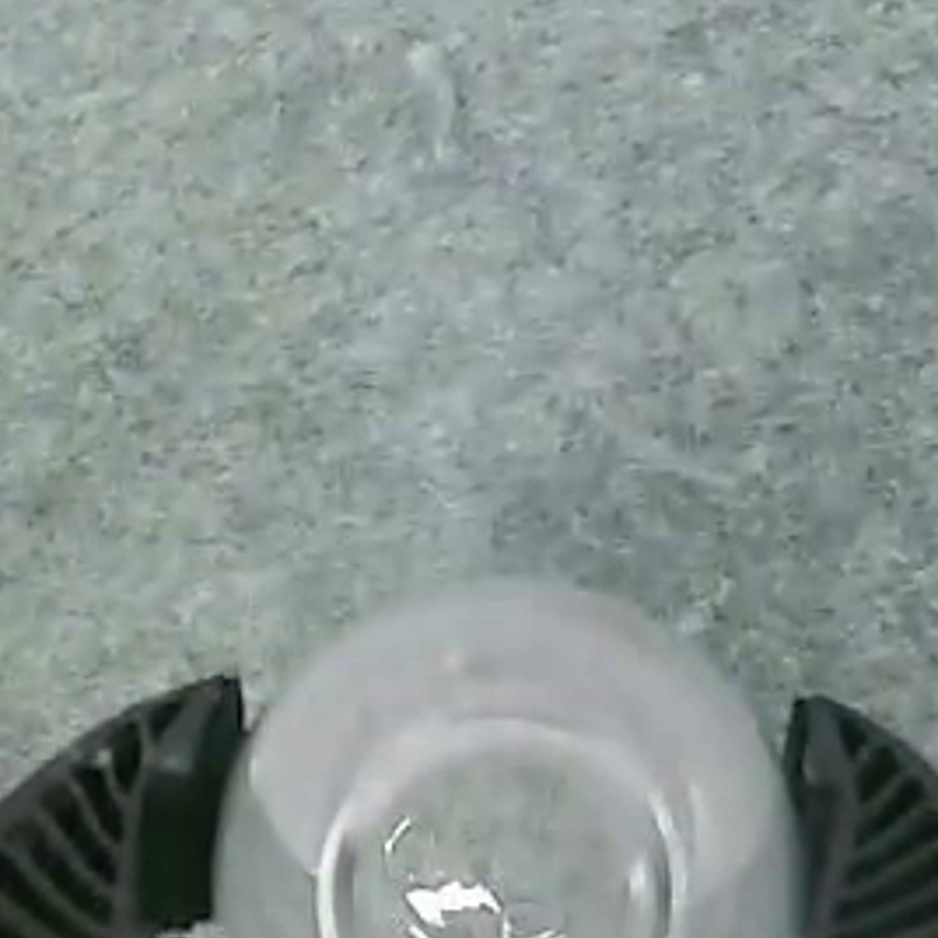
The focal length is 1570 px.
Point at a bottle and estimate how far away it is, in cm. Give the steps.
Position in the image: (509, 831)
Opposite edges: (218, 882), (796, 882)
Span in the image = 796 - 218 = 578 px
Physical span ≈ 4.4 cm
Depth = focal length · physical span / span in the image = 1570 · 4.4 / 578 = 12.0 cm
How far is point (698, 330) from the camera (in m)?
0.283
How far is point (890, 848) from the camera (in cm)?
11.2
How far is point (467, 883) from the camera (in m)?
0.120
